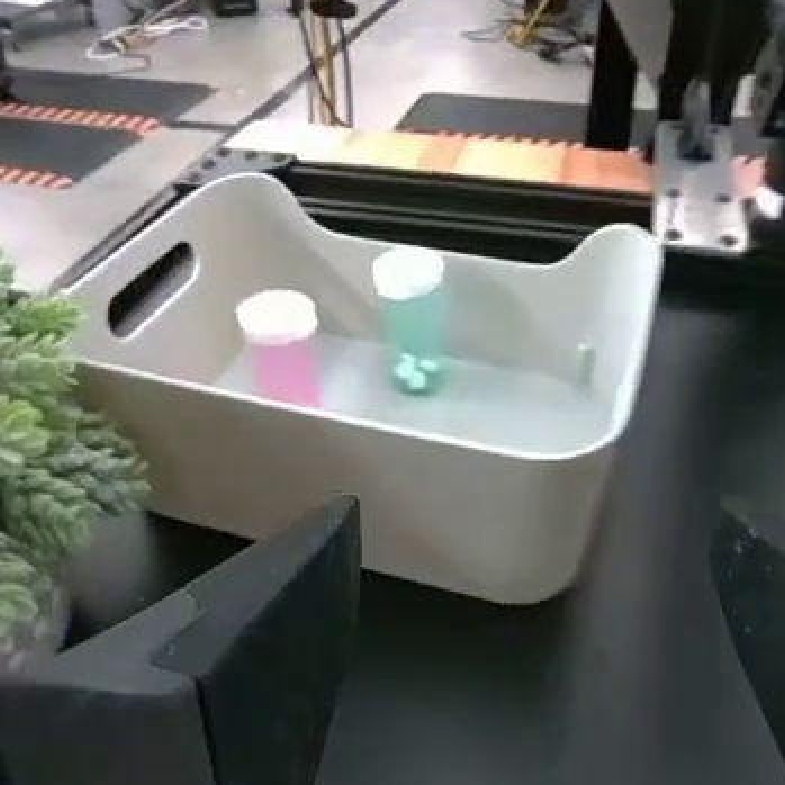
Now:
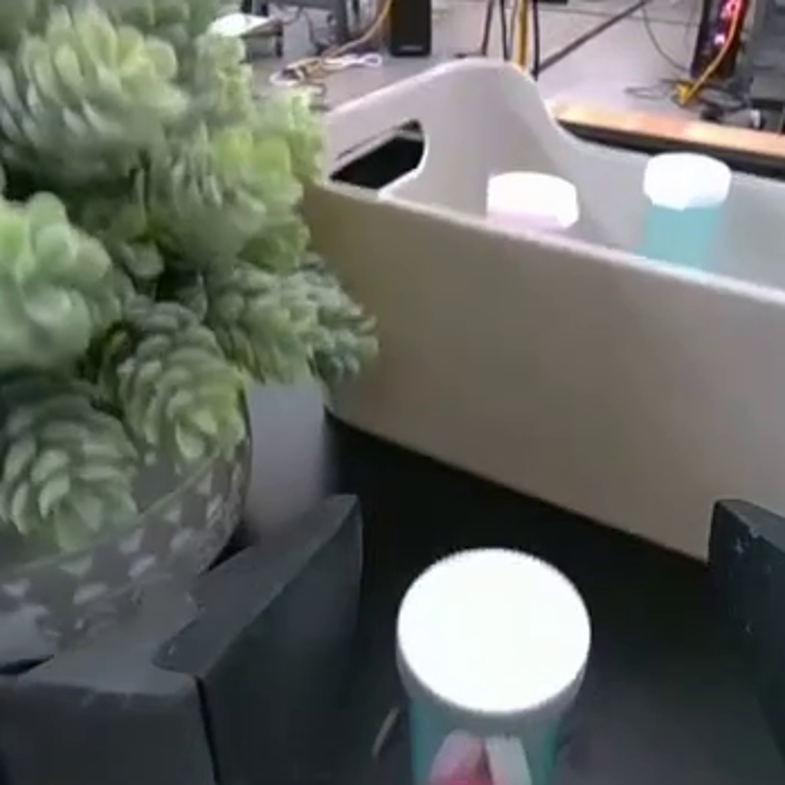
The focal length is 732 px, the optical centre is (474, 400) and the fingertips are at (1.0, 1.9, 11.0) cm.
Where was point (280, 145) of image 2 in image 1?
[26, 407]
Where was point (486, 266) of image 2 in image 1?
[224, 418]
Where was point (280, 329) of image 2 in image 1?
[57, 515]
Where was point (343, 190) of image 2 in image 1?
[109, 364]
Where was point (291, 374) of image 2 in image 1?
[72, 541]
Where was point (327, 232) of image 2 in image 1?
[102, 394]
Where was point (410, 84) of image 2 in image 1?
[173, 213]
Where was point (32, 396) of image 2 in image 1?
out of view
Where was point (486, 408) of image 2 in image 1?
[259, 502]
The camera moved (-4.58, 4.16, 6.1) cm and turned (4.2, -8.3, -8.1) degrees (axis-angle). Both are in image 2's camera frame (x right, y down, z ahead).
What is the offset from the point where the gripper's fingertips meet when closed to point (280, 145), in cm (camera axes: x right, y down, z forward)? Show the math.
In image 1: (26, 407)
Lens distortion: small
Corrected for the turn = (26, 407) rotated by (-4.2, 8.3, 8.1) degrees = (160, 407)
Disparity in y = 407 - 145 = 262 px
Pixels from centre = 407 - 400 = 7 px
Depth = (focal length · move down - pixels from centre · move ahead) / disparity = (732 · 4.16 - 7 · 6.1) / 262 = (3045.12 - 42.7) / 262 = 3002.42 / 262 = 11.5 cm
Right of the camera = (x - centre x) · depth / focal length = (280 - 474) · 11.5 / 732 = -3.0 cm
Down from the camera = (y - centre y) · depth / focal length = (145 - 400) · 11.5 / 732 = -4.0 cm
Offset = (right, down, depth) - fingertips = (-3.0, -4.0, 11.5) - (1.0, 1.9, 11.0) = (-4.0, -5.9, 0.5) cm
Between the fingers? no
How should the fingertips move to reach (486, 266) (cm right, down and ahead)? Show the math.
In image 1: (224, 418)
Lens distortion: small
Corrected for the turn = (224, 418) rotated by (-4.2, 8.3, 8.1) degrees = (333, 443)
Disparity in y = 443 - 266 = 177 px
Pixels from centre = 443 - 400 = 43 px
Depth = (focal length · move down - pixels from centre · move ahead) / disparity = (732 · 4.16 - 43 · 6.1) / 177 = (3045.12 - 262.3) / 177 = 2782.82 / 177 = 15.7 cm
Right of the camera = (x - centre x) · depth / focal length = (486 - 474) · 15.7 / 732 = 0.3 cm
Down from the camera = (y - centre y) · depth / focal length = (266 - 400) · 15.7 / 732 = -2.9 cm
Offset = (right, down, depth) - fingertips = (0.3, -2.9, 15.7) - (1.0, 1.9, 11.0) = (-0.7, -4.8, 4.7) cm
Between the fingers? no
